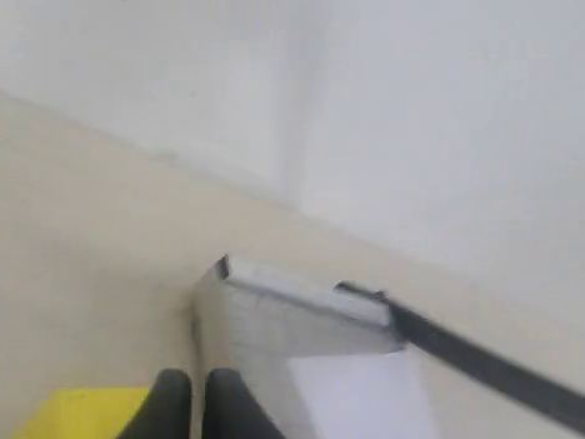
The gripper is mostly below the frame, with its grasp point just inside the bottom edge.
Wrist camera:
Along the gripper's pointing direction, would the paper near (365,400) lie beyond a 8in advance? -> yes
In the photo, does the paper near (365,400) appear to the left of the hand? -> no
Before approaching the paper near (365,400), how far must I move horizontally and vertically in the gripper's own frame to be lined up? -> 4.3in to the right; 6.4in down
